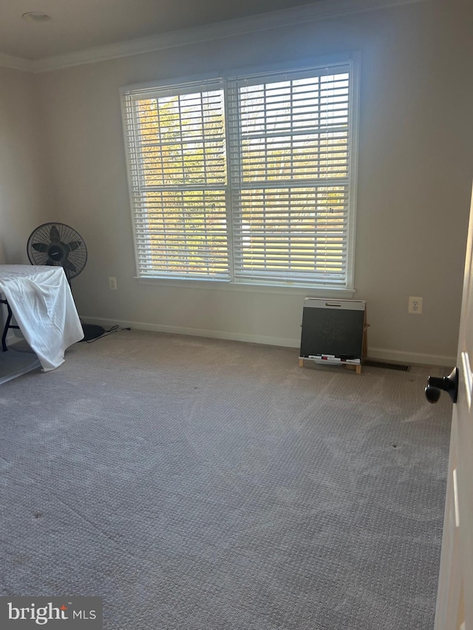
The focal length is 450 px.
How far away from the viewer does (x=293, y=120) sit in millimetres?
3240

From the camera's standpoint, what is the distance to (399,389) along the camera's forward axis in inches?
114

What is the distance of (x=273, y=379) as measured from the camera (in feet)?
10.2

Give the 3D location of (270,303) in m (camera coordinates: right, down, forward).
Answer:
(0.27, -0.10, 3.69)

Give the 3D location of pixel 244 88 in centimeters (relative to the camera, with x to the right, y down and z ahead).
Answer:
(6, -167, 335)

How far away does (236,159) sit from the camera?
352cm

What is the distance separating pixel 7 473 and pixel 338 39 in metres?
3.23

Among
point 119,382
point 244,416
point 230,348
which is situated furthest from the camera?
point 230,348

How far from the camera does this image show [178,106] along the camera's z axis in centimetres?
362

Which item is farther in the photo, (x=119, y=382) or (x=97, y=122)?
(x=97, y=122)

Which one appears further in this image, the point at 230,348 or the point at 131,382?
the point at 230,348

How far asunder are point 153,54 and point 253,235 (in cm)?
164

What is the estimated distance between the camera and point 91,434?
249 centimetres

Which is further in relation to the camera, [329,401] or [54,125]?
[54,125]

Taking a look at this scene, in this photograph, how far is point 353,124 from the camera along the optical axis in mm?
3090

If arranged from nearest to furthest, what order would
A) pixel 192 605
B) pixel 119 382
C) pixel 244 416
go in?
pixel 192 605
pixel 244 416
pixel 119 382

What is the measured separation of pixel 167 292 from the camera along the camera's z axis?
410 centimetres

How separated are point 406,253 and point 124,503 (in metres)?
2.39

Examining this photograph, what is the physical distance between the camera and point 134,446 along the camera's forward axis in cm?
236

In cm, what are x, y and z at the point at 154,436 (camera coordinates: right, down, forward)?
(-44, 65, 245)

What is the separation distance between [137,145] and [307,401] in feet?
8.48

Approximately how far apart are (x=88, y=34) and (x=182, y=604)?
3728mm

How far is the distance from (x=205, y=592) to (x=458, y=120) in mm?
2911
